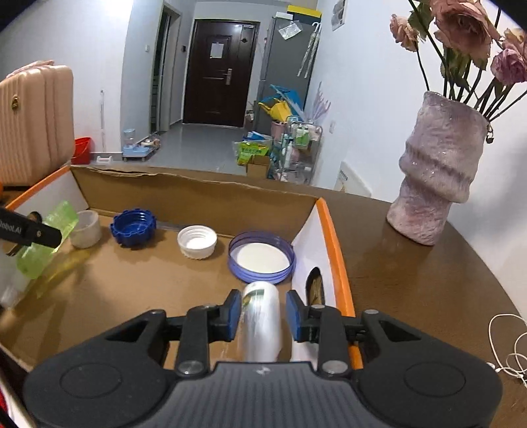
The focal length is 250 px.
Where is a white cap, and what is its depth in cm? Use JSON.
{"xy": [197, 241], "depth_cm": 25.1}
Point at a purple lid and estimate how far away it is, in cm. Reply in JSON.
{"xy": [261, 257], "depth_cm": 25.3}
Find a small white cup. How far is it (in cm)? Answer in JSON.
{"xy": [86, 229], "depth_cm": 21.8}
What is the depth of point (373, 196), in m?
0.94
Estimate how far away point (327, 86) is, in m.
1.69
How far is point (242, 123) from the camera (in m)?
4.24
